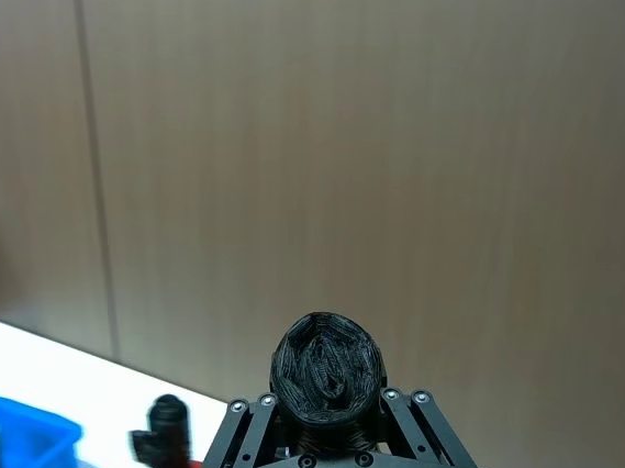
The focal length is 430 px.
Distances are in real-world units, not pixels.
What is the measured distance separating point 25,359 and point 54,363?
5.1 cm

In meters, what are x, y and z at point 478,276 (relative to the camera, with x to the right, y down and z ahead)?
(0.169, 0.043, 0.440)

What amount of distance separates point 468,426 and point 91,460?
456mm

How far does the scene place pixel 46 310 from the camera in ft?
2.538

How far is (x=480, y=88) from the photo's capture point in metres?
0.395

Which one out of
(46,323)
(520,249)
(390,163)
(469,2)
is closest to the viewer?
(469,2)

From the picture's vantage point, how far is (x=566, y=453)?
1.470 feet

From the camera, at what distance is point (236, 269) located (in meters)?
0.572

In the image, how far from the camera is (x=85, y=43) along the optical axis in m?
0.581

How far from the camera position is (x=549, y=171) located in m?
0.388

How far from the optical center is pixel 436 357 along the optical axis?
1.585ft

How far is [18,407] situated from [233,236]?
324 mm

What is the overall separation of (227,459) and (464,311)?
14.99 inches

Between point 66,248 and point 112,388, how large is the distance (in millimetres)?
237

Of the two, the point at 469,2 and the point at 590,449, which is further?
the point at 590,449

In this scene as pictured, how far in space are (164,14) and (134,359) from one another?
51.8cm

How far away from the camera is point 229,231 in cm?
56.2

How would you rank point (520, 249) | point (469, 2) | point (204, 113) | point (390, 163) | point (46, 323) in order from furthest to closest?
point (46, 323)
point (204, 113)
point (390, 163)
point (520, 249)
point (469, 2)

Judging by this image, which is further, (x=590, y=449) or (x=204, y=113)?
(x=204, y=113)

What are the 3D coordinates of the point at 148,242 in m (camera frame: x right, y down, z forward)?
(-0.237, 0.012, 0.628)

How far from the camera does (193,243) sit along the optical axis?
1.944 ft

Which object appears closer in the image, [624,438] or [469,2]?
[469,2]

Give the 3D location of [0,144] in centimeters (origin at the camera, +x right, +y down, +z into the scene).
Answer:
(-51.3, -14.7, 70.7)
